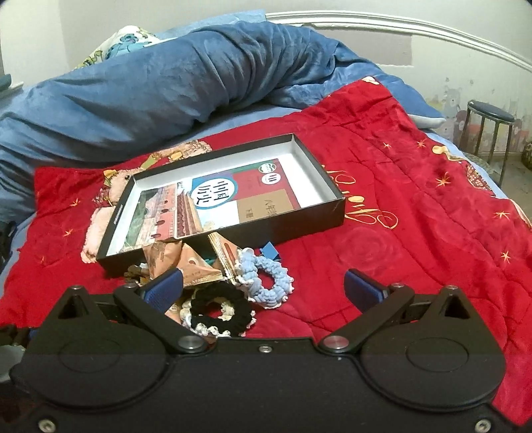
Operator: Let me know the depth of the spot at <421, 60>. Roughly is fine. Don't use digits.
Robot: Ninety-two centimetres.
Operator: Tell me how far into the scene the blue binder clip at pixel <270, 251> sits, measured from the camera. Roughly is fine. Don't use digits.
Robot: Twenty-eight centimetres.
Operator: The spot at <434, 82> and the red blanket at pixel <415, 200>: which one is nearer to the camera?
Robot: The red blanket at pixel <415, 200>.
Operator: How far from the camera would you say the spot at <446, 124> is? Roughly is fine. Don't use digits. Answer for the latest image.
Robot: One hundred eleven centimetres.
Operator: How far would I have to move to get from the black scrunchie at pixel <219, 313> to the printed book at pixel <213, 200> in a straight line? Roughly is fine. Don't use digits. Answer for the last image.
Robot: Nineteen centimetres.
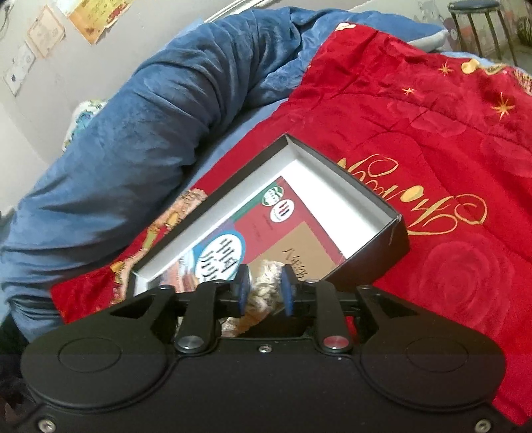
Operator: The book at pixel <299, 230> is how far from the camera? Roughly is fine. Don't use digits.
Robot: Twenty-four centimetres.
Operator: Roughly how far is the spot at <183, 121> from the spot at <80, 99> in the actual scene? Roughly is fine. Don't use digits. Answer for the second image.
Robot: Eighty-five centimetres.
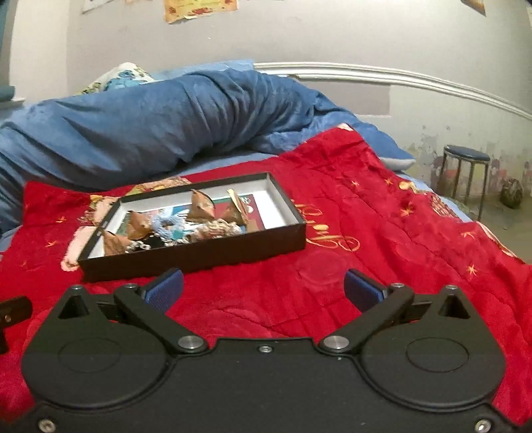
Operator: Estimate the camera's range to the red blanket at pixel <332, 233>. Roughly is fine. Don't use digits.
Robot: Thirty-five centimetres.
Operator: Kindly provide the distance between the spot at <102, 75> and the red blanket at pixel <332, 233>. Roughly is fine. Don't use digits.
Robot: One hundred twenty-nine centimetres.
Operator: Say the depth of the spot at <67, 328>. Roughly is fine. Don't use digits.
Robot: Five centimetres.
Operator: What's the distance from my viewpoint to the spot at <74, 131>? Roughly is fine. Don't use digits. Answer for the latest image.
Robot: Fifty-one centimetres.
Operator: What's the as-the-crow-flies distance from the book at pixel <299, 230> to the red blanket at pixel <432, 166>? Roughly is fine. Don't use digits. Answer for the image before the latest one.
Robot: Fourteen centimetres.
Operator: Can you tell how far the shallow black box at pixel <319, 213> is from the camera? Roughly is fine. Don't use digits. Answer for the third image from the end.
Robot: Twenty-eight centimetres.
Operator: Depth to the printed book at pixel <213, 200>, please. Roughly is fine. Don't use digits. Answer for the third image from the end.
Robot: Thirty-eight centimetres.
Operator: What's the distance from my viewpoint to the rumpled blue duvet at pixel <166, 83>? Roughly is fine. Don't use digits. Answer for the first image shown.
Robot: Fifty-two centimetres.
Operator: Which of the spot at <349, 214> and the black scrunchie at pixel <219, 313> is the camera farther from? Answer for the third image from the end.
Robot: The spot at <349, 214>.
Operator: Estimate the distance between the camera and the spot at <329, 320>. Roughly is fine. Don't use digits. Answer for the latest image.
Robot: Twenty-two centimetres.
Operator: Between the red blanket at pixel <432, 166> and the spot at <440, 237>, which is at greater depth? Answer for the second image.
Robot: The red blanket at pixel <432, 166>.
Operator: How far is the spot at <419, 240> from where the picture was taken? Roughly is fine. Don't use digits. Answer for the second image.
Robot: Sixteen centimetres.
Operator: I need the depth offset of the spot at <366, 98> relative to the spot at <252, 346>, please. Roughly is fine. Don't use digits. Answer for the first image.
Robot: Forty-eight centimetres.
